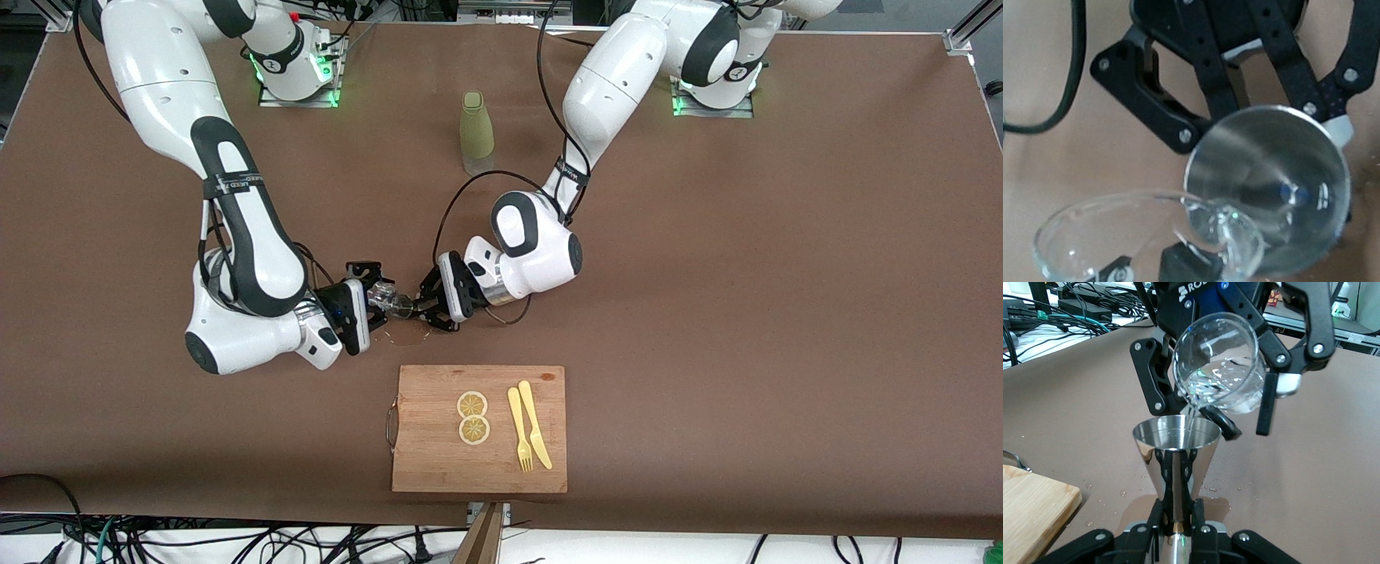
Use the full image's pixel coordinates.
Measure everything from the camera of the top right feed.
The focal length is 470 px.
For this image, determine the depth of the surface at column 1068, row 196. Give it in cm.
38.5 centimetres
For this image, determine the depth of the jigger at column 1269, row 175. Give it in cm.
15.3 centimetres
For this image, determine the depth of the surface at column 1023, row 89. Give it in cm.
48.5 centimetres
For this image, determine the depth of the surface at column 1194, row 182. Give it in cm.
15.5 centimetres
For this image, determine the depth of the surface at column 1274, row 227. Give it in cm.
15.5 centimetres
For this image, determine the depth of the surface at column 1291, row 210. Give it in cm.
15.1 centimetres
